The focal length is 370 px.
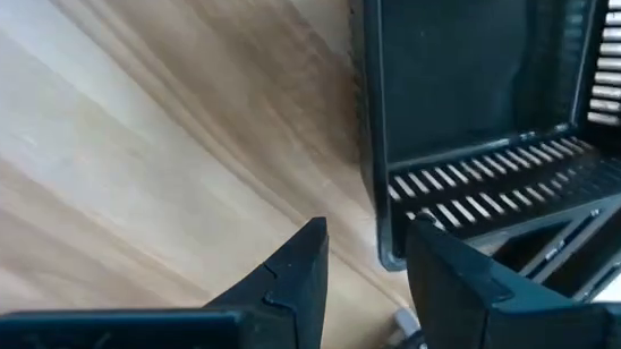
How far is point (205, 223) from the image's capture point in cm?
16.4

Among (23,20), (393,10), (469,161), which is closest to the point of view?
(23,20)

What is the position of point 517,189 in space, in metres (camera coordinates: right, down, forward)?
(0.088, 0.007, 0.152)

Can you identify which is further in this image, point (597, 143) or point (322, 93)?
point (597, 143)

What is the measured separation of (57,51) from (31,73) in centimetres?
1.1

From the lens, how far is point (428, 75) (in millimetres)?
166

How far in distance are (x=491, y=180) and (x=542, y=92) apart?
65mm

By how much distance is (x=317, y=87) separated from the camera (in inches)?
6.15

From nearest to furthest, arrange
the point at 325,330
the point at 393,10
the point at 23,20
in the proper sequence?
the point at 23,20
the point at 393,10
the point at 325,330

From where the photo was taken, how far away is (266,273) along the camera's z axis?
0.232ft

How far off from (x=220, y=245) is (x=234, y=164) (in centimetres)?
3.8

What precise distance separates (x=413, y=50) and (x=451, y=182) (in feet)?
0.201

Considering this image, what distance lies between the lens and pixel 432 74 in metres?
0.166

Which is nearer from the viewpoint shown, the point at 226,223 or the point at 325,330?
the point at 226,223

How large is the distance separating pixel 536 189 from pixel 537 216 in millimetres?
20

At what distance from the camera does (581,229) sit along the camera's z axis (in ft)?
0.674

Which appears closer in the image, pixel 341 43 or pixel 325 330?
pixel 341 43

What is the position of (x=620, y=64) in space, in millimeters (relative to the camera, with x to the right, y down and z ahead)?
(153, -55, 171)

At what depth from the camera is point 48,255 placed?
15.2 centimetres

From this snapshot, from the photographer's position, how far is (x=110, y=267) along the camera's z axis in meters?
0.160

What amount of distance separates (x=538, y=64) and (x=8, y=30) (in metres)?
0.220

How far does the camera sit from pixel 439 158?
7.04 inches

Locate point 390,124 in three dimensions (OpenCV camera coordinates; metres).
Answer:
(0.037, -0.023, 0.169)
